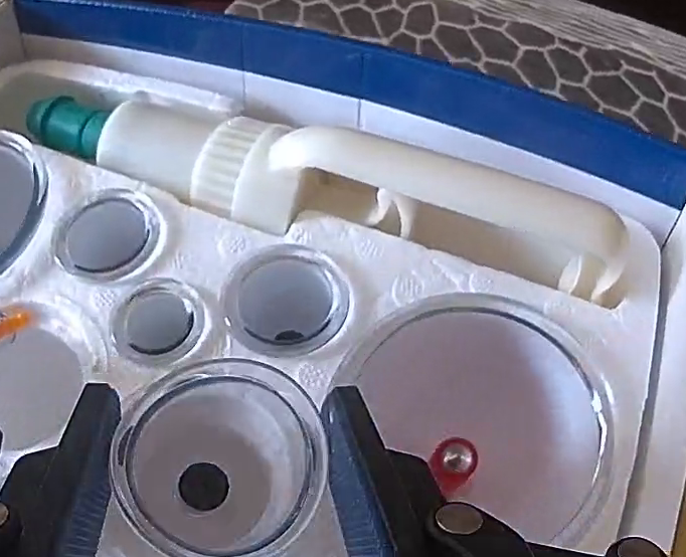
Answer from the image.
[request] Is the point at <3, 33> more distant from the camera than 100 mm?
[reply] yes
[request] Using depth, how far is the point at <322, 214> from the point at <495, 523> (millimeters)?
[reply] The distance from the point at <322, 214> to the point at <495, 523> is 113 mm.
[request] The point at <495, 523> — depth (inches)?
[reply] The depth of the point at <495, 523> is 3.2 in.
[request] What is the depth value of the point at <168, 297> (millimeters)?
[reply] Seen from the camera, the point at <168, 297> lies at a depth of 162 mm.
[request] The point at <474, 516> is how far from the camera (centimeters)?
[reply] From the viewpoint of this photo, the point at <474, 516> is 8.3 cm away.
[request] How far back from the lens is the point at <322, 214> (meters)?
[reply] Relative to the camera, the point at <322, 214> sits at a depth of 0.178 m.
